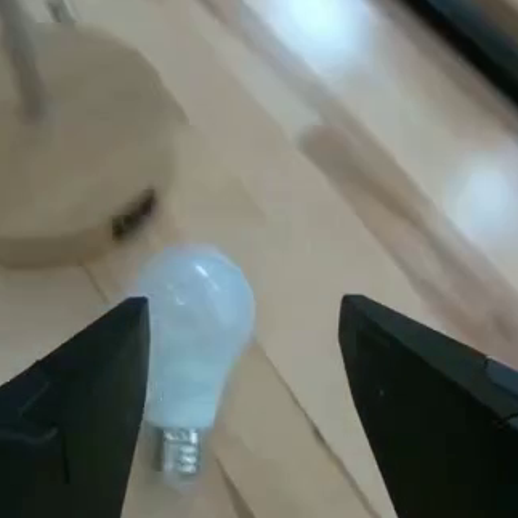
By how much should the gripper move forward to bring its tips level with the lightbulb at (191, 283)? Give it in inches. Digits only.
3.8

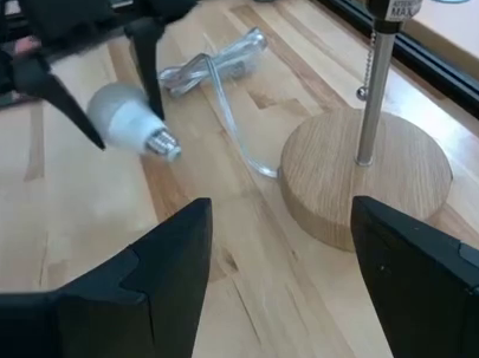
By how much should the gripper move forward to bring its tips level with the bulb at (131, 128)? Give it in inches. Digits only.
8.5

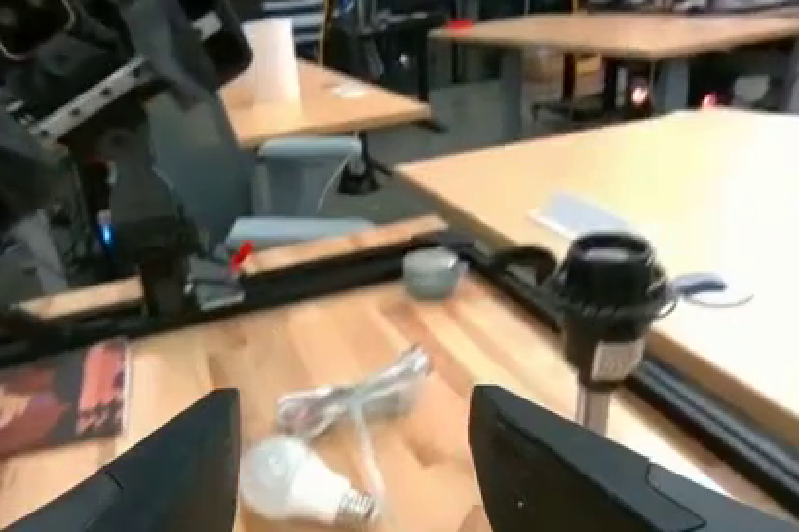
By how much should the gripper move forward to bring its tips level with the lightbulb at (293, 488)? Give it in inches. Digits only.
10.5

